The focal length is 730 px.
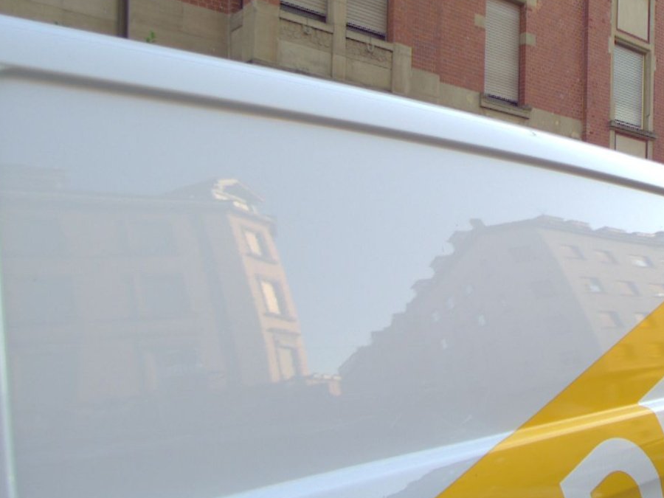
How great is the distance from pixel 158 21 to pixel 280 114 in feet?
0.79

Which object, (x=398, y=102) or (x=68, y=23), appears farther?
(x=398, y=102)

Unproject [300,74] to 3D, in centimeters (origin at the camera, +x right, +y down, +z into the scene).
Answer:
(-5, -29, 132)

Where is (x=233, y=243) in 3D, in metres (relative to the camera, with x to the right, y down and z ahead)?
(-0.14, -0.01, 1.14)

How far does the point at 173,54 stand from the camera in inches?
49.7

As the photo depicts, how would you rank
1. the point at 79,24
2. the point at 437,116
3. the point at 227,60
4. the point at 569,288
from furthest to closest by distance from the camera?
the point at 569,288 → the point at 437,116 → the point at 227,60 → the point at 79,24

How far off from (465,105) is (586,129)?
1.18ft

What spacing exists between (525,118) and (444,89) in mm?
294

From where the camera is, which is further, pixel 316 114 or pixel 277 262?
pixel 316 114

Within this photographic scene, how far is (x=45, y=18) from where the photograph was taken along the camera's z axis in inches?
43.4

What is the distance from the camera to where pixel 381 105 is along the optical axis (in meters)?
1.63

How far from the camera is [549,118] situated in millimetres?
1623

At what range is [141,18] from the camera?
111 centimetres

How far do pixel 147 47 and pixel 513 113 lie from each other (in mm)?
757

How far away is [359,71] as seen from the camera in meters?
1.35

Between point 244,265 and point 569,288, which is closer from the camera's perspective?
point 244,265

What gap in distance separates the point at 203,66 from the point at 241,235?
10.2 inches

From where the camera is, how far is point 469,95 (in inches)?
58.4

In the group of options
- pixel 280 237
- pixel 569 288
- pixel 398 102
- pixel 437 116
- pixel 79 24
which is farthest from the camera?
pixel 569 288

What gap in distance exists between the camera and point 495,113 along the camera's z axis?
5.28 feet

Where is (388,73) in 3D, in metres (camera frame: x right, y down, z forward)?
(0.11, -0.31, 1.36)

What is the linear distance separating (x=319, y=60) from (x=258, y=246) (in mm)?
335

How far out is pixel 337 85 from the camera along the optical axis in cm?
137
